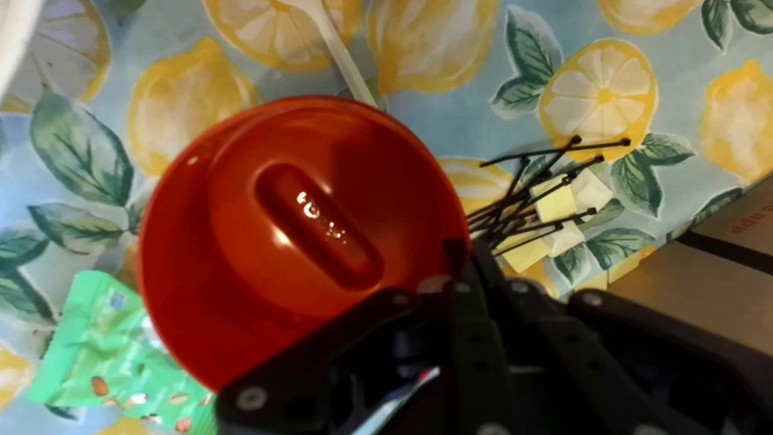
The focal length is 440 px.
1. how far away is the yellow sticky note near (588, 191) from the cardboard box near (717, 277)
3.5 inches
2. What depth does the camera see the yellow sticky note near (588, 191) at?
10.8 inches
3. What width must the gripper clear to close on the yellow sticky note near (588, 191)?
1.0 inches
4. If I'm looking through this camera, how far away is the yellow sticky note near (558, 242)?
10.6 inches
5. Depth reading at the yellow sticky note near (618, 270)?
11.7 inches
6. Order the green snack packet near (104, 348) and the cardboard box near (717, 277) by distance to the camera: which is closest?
The green snack packet
